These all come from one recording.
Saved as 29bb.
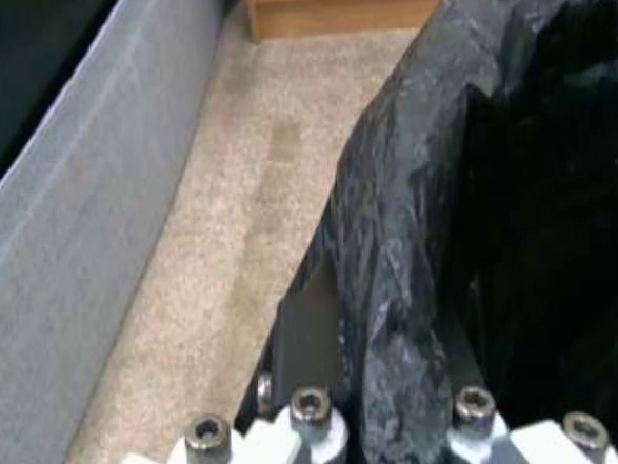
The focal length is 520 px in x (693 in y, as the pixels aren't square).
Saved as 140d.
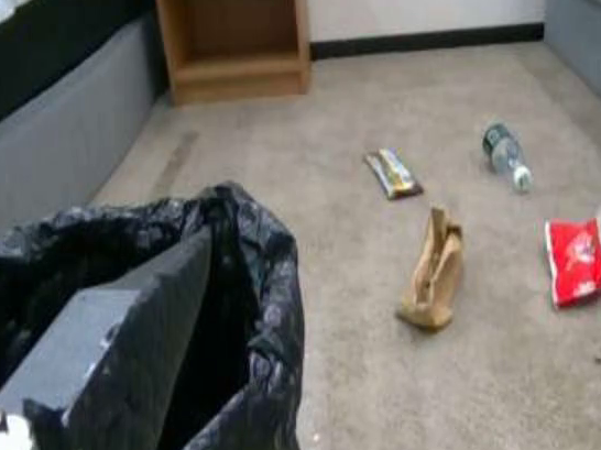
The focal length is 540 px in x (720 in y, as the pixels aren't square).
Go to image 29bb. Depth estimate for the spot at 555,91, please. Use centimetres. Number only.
14.9
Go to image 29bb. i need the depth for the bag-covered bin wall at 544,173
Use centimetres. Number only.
16.4
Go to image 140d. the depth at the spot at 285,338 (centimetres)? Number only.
27.9
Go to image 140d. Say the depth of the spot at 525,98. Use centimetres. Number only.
140.5
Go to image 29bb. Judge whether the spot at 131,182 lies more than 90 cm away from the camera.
no
